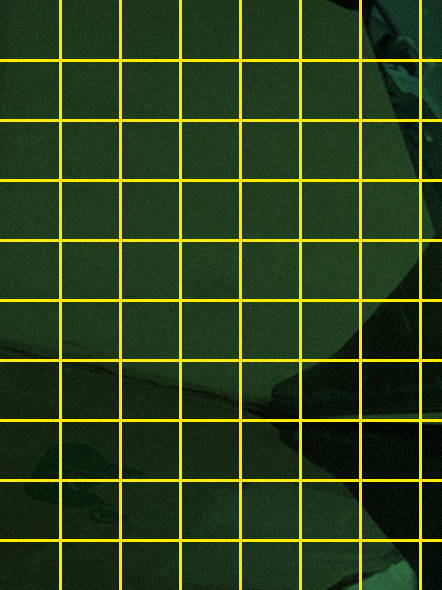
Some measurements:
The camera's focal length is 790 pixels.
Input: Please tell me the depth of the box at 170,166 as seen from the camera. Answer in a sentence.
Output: The box at 170,166 appears at a camera distance of 17.6 centimeters.
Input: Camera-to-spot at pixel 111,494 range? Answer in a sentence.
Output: The estimated depth of the spot at pixel 111,494 from the camera is 16.0 centimeters.
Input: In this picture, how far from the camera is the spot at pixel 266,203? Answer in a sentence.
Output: The spot at pixel 266,203 has a depth from the camera of 18.4 centimeters.
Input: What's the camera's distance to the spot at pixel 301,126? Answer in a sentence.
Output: From where the picture was taken, the spot at pixel 301,126 is about 21.4 centimeters away.
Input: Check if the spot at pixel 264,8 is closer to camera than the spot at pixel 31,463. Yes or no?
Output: no
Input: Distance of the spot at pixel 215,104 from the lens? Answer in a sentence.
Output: From the look of it, the spot at pixel 215,104 is 20.2 centimeters from the camera.
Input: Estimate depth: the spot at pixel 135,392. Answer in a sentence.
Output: The z-distance from the camera to the spot at pixel 135,392 is 13.6 centimeters.
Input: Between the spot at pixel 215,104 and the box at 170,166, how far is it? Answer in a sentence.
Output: Taking depth into account, the box at 170,166 and the spot at pixel 215,104 are 3.3 centimeters apart.
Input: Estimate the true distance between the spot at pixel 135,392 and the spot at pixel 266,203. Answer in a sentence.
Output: The segment joining the spot at pixel 135,392 and the spot at pixel 266,203 has a length of 6.6 centimeters.
